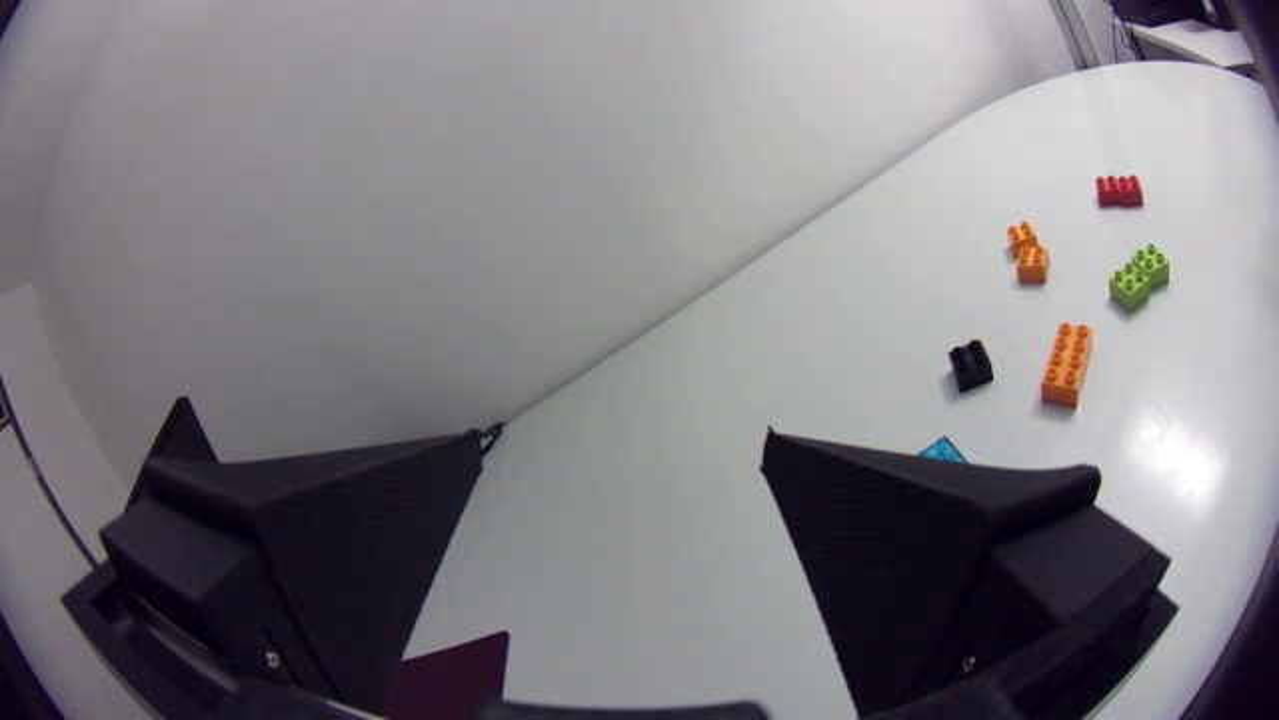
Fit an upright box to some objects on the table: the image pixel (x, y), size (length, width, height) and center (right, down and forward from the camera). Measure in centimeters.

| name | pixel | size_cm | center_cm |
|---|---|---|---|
| black toy brick | [972, 367] | [3.3, 2.7, 2.3] | [25.8, 1.2, 28.5] |

